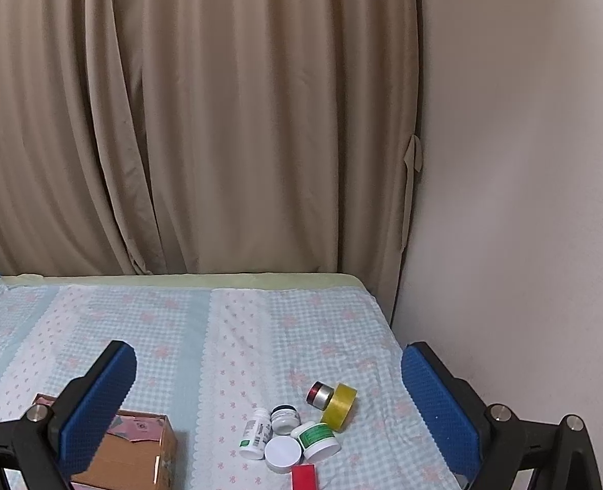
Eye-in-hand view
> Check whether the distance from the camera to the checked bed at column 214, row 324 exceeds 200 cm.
no
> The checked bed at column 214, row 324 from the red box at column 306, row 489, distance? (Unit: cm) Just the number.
52.1
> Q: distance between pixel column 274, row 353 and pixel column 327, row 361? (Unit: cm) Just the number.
13.5
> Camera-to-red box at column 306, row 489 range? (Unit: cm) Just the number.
41.8
